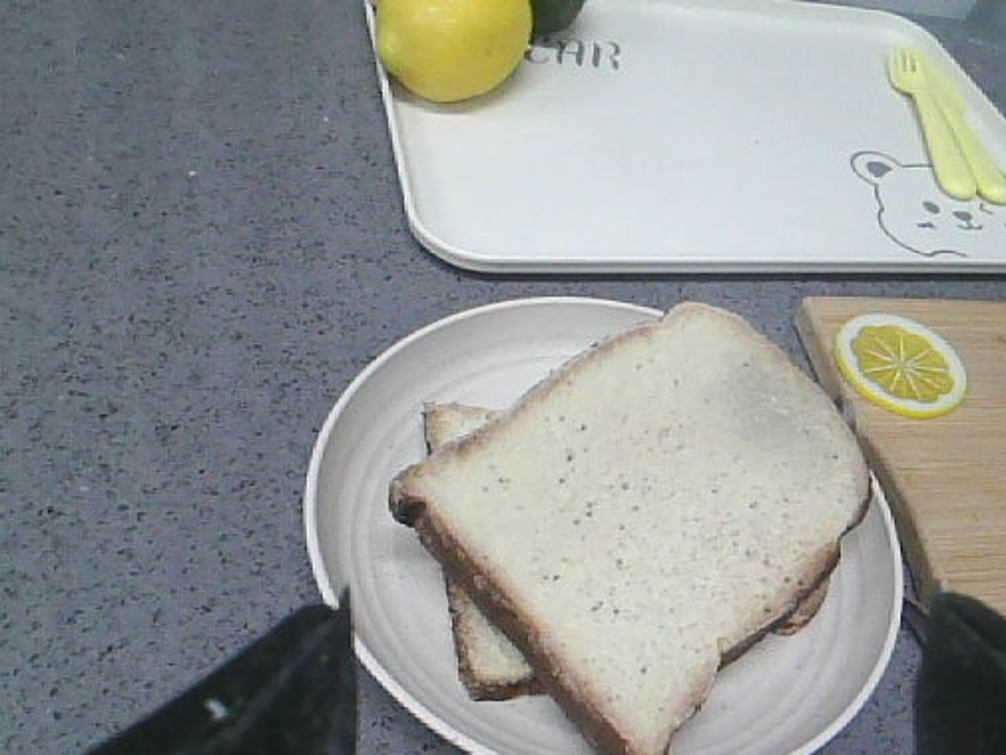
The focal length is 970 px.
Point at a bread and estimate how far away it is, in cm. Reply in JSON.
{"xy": [652, 508], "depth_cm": 30.0}
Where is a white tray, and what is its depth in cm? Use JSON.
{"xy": [678, 134], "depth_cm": 54.6}
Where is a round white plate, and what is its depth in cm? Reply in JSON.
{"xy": [787, 696], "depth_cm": 31.6}
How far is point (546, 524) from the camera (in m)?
0.29
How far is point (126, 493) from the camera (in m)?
0.32
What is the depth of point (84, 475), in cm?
31.7
